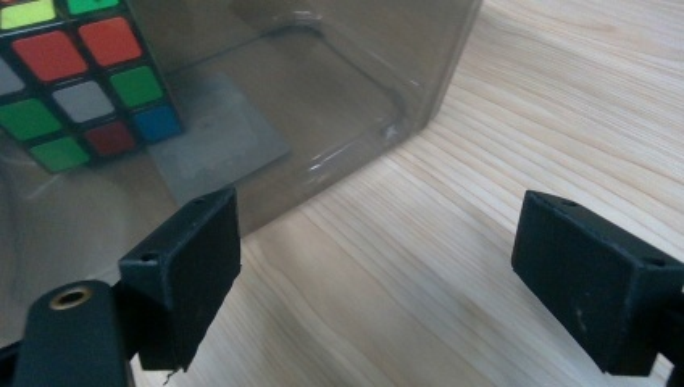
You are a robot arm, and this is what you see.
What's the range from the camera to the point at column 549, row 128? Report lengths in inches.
Approx. 6.4 inches
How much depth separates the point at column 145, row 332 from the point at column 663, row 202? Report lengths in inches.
Approx. 2.9 inches
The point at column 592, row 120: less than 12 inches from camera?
Yes
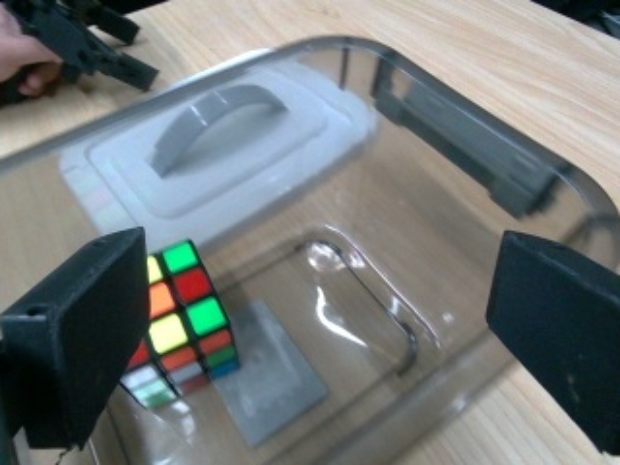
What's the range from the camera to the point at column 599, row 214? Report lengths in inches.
Approx. 5.7 inches
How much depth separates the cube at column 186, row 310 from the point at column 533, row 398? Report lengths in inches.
Approx. 1.7 inches
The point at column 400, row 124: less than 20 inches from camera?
Yes
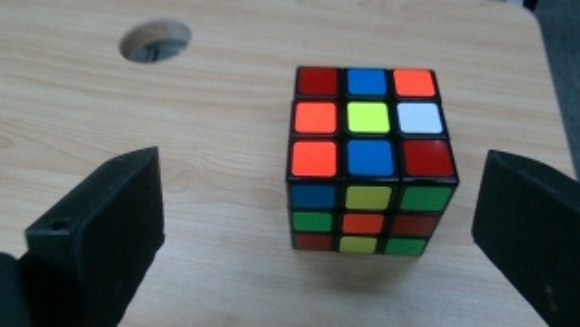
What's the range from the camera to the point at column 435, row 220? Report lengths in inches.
Approx. 5.9 inches
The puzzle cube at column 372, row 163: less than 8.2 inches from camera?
Yes
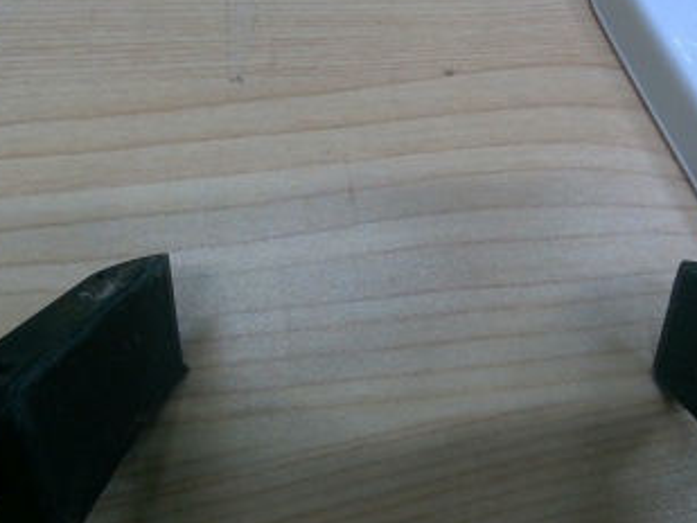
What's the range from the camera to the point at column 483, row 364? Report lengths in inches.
Approx. 3.7 inches
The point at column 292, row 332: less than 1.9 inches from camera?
No
